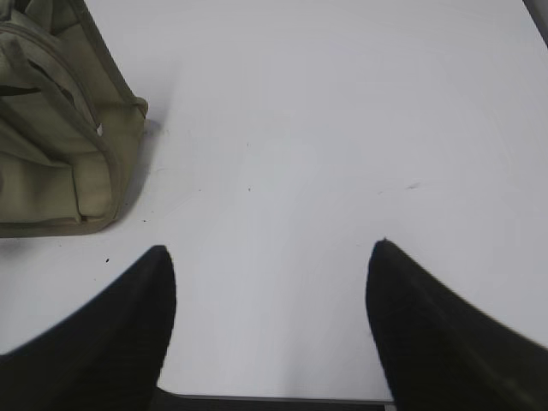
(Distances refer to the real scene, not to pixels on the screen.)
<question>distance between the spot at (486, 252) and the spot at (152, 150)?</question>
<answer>0.348m</answer>
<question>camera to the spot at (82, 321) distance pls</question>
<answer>0.080m</answer>
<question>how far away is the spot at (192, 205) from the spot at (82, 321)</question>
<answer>0.345m</answer>
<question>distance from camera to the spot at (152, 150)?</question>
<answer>0.466m</answer>
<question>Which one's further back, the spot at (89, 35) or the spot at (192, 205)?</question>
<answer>the spot at (192, 205)</answer>
